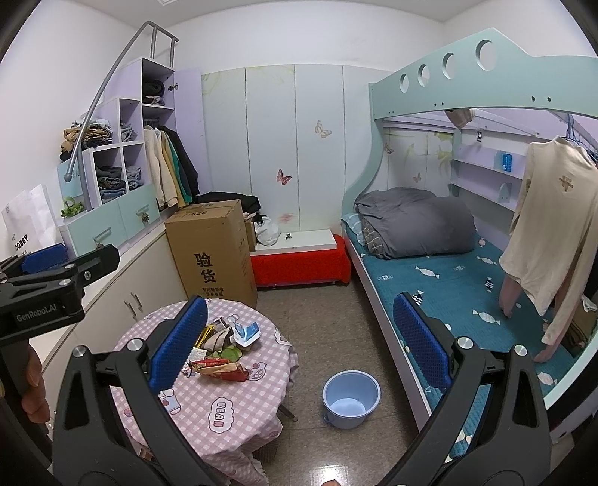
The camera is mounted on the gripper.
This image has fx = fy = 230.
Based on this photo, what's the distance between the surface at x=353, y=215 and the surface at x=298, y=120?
~36.4 inches
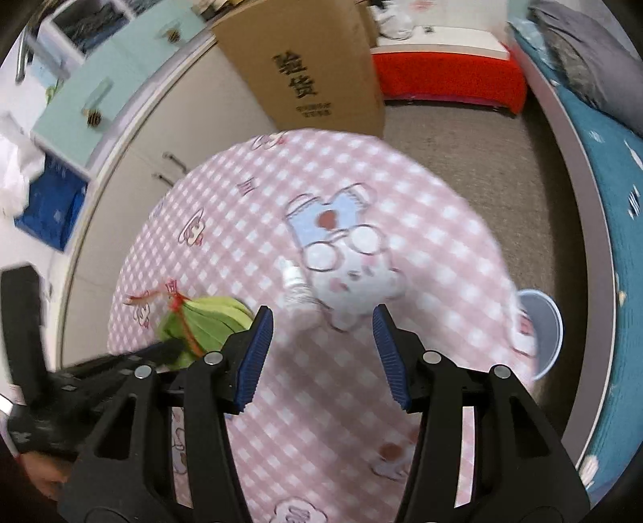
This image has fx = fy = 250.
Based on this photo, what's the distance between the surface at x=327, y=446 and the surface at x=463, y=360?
~4.9 inches
